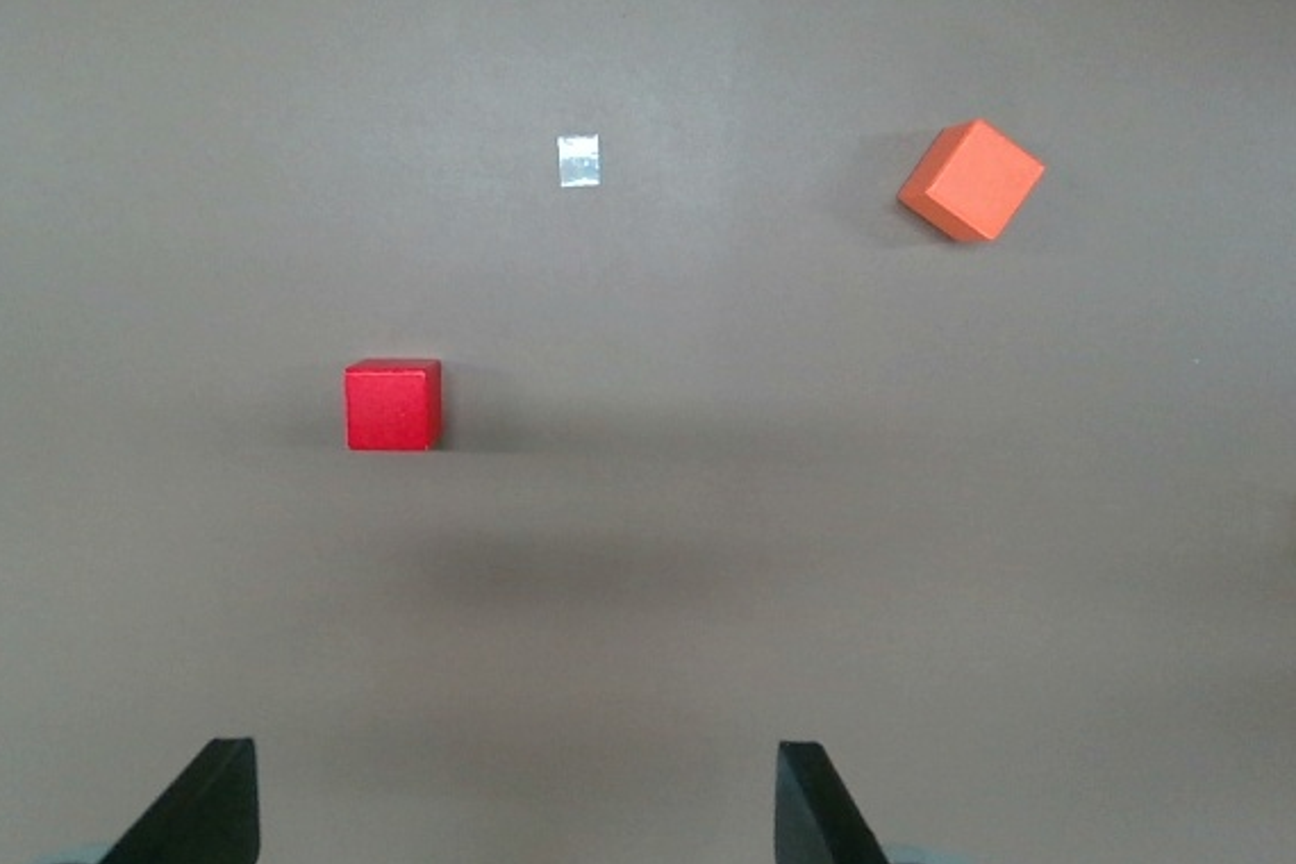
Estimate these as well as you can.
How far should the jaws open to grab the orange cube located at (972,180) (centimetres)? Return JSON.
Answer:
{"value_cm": 6.3}
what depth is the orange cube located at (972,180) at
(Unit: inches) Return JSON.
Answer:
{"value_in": 19.3}
